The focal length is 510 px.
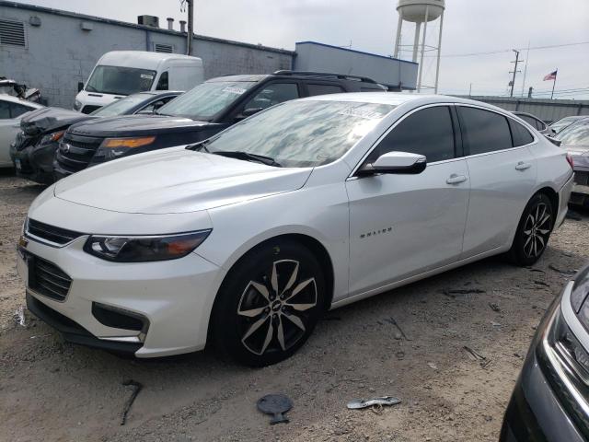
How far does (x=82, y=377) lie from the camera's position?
2.90 metres

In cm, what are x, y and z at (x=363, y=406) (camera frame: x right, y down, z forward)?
(36, 97, 269)

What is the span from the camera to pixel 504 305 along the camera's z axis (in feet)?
13.4

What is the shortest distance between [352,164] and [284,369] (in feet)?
4.38

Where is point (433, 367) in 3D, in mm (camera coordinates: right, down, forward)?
(837, 887, 3104)

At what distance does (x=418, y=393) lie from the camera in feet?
9.30

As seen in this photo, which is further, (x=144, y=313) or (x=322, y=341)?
(x=322, y=341)

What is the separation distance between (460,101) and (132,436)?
346 centimetres

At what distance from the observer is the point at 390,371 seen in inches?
120

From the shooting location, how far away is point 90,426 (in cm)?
250

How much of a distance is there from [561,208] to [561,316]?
12.1 ft

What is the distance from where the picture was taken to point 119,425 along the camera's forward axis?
2502 millimetres

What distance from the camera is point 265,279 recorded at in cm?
284

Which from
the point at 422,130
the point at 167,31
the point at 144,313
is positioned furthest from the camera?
the point at 167,31

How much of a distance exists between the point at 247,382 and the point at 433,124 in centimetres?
238

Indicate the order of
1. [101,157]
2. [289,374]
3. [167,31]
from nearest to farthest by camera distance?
[289,374], [101,157], [167,31]

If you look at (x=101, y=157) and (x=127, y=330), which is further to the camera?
(x=101, y=157)

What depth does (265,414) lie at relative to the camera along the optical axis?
103 inches

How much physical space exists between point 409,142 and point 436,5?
32848 mm

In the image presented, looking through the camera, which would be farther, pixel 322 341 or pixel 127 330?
pixel 322 341

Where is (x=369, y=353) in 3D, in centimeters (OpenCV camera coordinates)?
(47, 83, 324)

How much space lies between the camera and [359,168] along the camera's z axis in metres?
3.29

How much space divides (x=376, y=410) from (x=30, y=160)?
6311 millimetres
